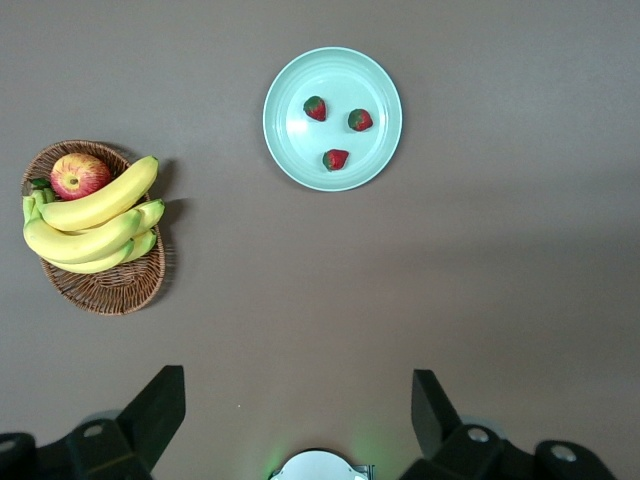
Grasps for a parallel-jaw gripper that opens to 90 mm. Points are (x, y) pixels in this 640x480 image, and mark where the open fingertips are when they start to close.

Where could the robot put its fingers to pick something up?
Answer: [[342, 120], [402, 104]]

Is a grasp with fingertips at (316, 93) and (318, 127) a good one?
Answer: Yes

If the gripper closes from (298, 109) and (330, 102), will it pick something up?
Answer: Yes

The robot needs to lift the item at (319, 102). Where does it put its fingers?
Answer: [[301, 119], [330, 100]]

